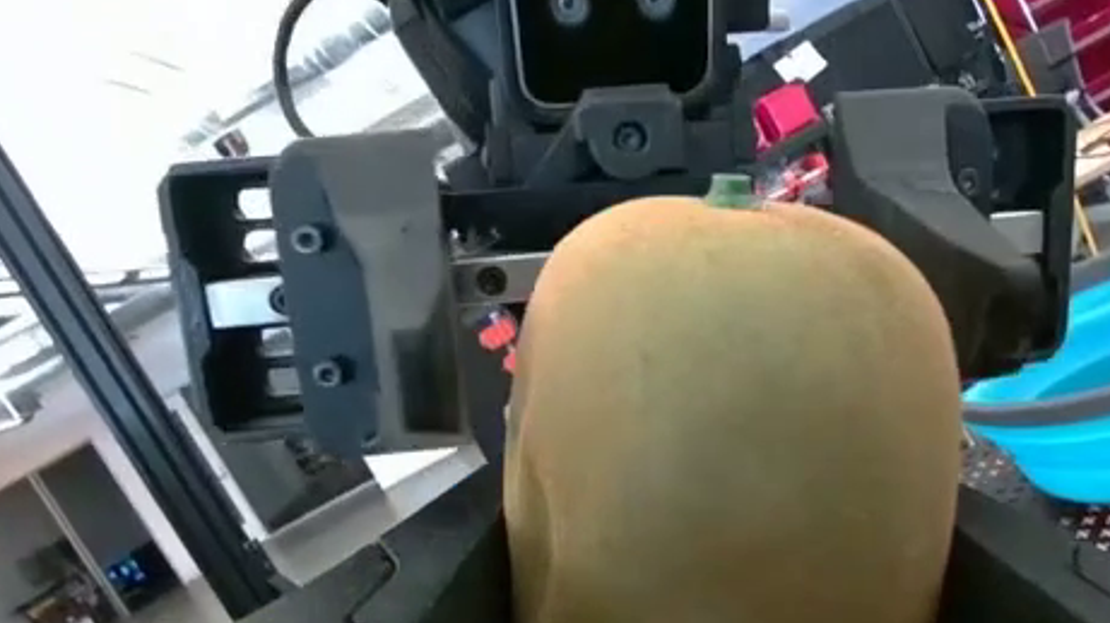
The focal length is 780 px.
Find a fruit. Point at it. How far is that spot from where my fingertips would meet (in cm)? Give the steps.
Where the fingertips would meet: at (690, 474), depth ≈ 10.9 cm
Fruit: at (733, 446), depth ≈ 6.8 cm
Ahead = object depth - fingertip depth = 6.8 - 10.9 = -4.1 cm
Right of the fingertips ≈ 0.0 cm
Down from the fingertips ≈ -0.9 cm
Distance = √(ahead² + right² + down²) = √((-4.1)² + 0.0² + (-0.9)²) = 4.2 cm
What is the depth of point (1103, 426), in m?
0.33
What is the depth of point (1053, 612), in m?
0.06
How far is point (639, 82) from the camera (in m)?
0.18
